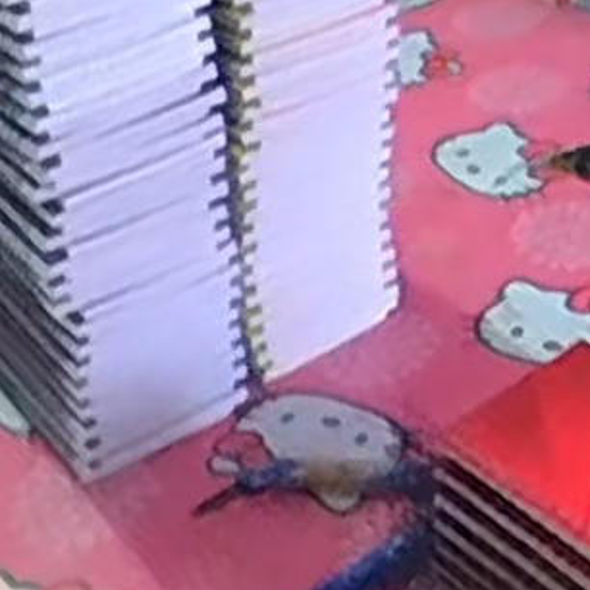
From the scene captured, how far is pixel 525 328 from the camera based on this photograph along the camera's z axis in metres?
0.718

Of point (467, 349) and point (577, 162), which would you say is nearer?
point (467, 349)

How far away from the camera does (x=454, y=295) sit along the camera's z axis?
74.6cm

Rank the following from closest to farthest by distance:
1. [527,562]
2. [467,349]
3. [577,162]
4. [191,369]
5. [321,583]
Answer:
[527,562]
[321,583]
[191,369]
[467,349]
[577,162]

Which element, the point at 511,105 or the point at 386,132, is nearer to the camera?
the point at 386,132

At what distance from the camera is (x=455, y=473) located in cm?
50.1

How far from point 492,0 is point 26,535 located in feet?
2.024

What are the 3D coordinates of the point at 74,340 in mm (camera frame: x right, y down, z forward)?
(-97, 20, 603)

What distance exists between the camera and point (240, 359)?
0.663 metres

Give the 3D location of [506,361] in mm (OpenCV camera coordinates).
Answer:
(105, 33, 699)

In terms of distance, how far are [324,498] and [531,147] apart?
33.2 centimetres

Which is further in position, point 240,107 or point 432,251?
point 432,251

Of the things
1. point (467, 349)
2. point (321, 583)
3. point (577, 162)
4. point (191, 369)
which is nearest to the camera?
point (321, 583)

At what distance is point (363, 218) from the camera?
2.231ft

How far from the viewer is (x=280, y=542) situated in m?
0.599

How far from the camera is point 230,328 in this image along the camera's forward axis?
2.138 feet

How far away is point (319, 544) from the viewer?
596 mm

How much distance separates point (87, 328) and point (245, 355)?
9.8 centimetres

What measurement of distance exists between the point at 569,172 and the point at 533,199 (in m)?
0.036

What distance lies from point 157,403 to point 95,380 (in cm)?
3.9

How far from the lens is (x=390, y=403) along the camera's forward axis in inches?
26.52

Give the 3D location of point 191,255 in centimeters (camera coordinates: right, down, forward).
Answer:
(-4.6, -1.8, 61.4)

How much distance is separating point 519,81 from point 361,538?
1.492 ft
